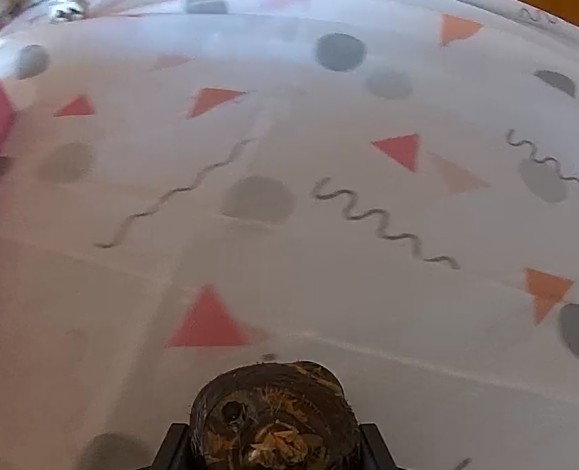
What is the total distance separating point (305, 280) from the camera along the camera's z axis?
0.154 m

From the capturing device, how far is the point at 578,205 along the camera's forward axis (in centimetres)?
18.1

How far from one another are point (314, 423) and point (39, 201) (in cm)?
16.6

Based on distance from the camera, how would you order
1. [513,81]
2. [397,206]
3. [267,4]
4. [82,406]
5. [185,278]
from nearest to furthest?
1. [82,406]
2. [185,278]
3. [397,206]
4. [513,81]
5. [267,4]

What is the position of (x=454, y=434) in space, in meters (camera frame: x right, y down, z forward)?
(0.055, 0.062, 0.118)

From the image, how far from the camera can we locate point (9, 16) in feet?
1.199

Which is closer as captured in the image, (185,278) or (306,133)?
(185,278)

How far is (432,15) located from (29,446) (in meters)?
0.294

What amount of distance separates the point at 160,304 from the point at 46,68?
0.225 metres

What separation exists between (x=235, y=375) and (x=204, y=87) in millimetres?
178

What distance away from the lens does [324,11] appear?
241 mm

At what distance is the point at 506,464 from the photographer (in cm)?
11.1

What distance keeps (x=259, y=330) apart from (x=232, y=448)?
55 millimetres

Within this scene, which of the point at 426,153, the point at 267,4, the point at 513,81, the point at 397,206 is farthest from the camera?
the point at 267,4

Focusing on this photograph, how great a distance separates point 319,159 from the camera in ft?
0.630

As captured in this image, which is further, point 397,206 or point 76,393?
point 397,206

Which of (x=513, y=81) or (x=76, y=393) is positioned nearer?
(x=76, y=393)

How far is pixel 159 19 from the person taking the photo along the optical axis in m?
0.250

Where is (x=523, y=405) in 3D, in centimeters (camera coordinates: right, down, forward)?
(8.4, 5.5, 12.3)

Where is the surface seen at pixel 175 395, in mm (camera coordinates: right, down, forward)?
(-37, 51, 126)

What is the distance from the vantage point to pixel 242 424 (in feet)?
0.304

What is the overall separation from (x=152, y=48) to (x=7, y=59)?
12.4 centimetres

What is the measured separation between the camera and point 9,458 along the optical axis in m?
0.108
